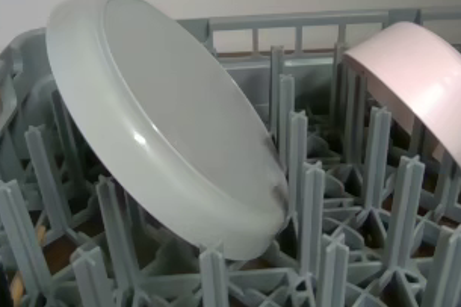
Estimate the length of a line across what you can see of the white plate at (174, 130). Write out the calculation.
Real span ≈ 16.7 cm
Edge pixels: (71, 0), (267, 246)
Span in pixels = √((267 − 71)² + (246 − 0)²) = 315 px
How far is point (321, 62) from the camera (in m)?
0.445
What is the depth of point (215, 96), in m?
0.311
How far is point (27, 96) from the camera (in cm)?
41.0
